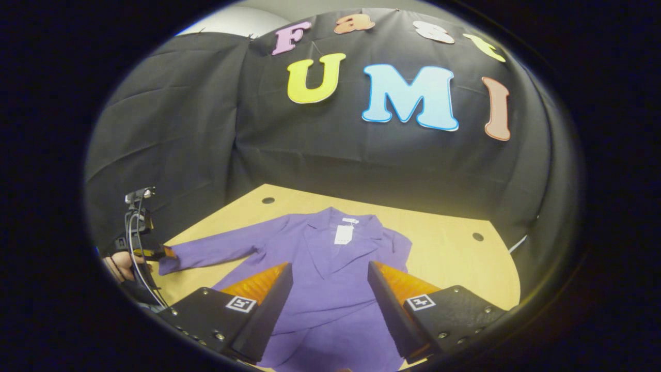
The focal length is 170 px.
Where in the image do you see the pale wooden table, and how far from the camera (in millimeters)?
(454, 259), 331 millimeters

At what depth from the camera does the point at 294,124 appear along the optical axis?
2.262 feet

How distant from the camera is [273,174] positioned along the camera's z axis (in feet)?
2.760

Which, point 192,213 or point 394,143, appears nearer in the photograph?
point 394,143

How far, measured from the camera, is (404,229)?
19.20 inches

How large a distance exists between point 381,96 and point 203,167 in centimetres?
105.4

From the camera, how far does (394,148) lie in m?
0.560

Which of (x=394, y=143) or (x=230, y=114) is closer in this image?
(x=394, y=143)

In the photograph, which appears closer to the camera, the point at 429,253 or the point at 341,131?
the point at 429,253

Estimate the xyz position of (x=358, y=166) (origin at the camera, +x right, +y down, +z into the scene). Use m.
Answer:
(0.107, -0.107, 0.644)

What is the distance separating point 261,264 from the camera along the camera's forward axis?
0.318 meters

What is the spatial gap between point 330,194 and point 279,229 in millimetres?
343

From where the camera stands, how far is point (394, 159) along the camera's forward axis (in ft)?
1.885

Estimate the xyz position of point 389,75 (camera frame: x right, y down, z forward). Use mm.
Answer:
(216, -490, 453)

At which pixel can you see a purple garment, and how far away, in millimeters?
[330,274], 318 millimeters

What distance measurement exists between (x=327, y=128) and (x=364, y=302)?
0.664 m

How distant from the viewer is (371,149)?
599mm

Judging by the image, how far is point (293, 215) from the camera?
0.532 m

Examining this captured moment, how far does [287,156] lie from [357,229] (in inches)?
20.41
